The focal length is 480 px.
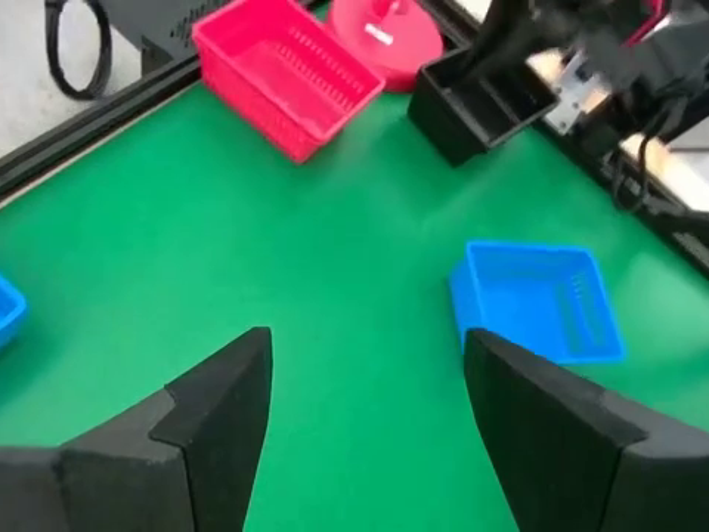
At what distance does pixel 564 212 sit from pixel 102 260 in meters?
0.505

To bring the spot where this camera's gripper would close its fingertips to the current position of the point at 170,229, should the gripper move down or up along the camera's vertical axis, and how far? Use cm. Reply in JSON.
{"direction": "up", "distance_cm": 5.0}

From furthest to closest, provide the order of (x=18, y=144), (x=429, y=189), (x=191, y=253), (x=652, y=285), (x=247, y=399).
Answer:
(x=18, y=144)
(x=652, y=285)
(x=429, y=189)
(x=191, y=253)
(x=247, y=399)

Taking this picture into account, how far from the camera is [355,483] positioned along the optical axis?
36.8cm

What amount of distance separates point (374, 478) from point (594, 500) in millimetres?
340

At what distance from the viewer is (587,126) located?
60.9cm

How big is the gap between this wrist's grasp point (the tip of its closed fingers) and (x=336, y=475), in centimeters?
29.2

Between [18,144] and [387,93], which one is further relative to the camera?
[18,144]

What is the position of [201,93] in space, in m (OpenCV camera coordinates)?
(-0.149, -0.167, 0.457)

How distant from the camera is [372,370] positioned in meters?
0.412

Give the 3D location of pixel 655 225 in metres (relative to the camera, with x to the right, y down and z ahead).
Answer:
(0.382, -0.052, 0.631)

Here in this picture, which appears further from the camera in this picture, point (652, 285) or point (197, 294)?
point (652, 285)

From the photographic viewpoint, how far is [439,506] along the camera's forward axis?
387 millimetres

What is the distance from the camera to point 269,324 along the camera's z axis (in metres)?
0.393

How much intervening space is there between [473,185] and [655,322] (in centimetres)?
26.6

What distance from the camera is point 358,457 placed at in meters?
0.377

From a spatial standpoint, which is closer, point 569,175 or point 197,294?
point 197,294

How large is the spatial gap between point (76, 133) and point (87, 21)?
127.9cm

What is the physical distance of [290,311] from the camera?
40.5 cm

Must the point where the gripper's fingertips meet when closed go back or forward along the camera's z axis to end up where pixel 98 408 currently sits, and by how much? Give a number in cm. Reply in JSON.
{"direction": "forward", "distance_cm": 21.1}

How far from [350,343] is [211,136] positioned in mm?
231

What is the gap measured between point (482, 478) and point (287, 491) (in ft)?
0.560

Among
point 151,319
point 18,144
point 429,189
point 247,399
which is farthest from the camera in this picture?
point 18,144

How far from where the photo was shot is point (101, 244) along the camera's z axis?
365 millimetres

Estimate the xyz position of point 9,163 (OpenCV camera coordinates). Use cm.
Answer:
(-26.0, -7.7, 34.3)

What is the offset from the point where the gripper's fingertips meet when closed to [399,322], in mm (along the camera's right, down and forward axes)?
(37, 32, 331)

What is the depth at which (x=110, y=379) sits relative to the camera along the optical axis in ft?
1.084
